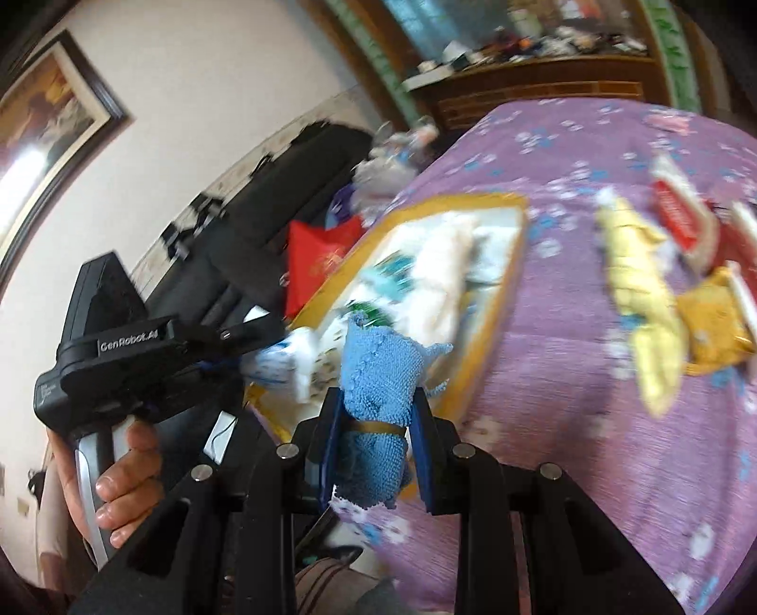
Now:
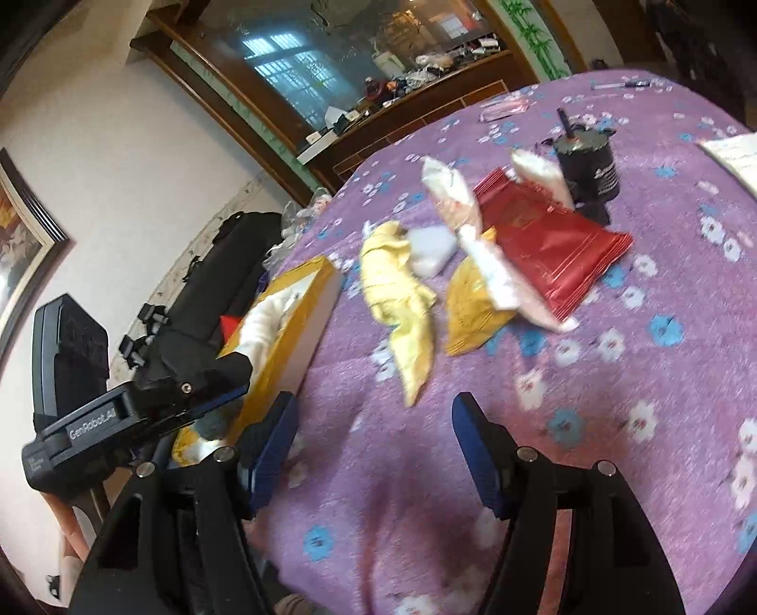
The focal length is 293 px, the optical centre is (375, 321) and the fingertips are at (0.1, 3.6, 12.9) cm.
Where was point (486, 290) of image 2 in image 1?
[750, 335]
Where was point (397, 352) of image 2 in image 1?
[640, 352]
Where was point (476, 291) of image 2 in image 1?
[739, 331]
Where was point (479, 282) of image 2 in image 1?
[742, 324]
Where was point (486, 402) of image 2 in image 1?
[720, 435]
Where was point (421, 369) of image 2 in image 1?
[668, 382]
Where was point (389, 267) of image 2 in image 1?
[643, 253]
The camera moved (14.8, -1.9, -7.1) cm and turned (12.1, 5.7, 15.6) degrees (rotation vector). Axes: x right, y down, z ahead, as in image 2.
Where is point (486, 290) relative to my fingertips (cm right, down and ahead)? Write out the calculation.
Same point in image 1: (750, 335)
Lens distortion: too large to triangulate
Estimated depth ≈ 15.4 cm
Right of the camera ≈ 6.2 cm
Down from the camera ≈ -1.7 cm
From the fingertips = (right, down, depth) - fingertips = (6.2, -1.7, 15.4) - (0.1, 3.6, 12.9) = (6.1, -5.3, 2.5) cm
Between the fingers? no
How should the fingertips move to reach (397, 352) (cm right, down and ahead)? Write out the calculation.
Same point in image 1: (640, 352)
Lens distortion: too large to triangulate
Estimated depth ≈ 21.8 cm
Right of the camera = (x - centre x) · depth / focal length = (397 - 375) · 21.8 / 293 = 1.6 cm
Down from the camera = (y - centre y) · depth / focal length = (352 - 321) · 21.8 / 293 = 2.3 cm
From the fingertips = (right, down, depth) - fingertips = (1.6, 2.3, 21.8) - (0.1, 3.6, 12.9) = (1.5, -1.3, 8.9) cm
Between the fingers? no
